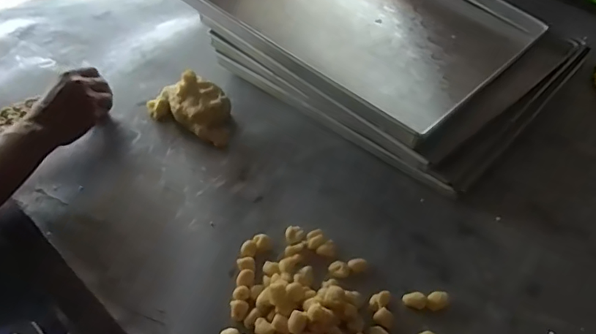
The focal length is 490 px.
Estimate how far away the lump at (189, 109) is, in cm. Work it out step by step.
Edge pixels: (147, 102), (230, 139)
True size ≈ 14.6 cm
Apparent size = sqrt((230 - 147)^2 + (139 - 102)^2) = 91 px
Depth = focal length * true size / apparent size = 490 * 14.6 / 91 = 78.6 cm
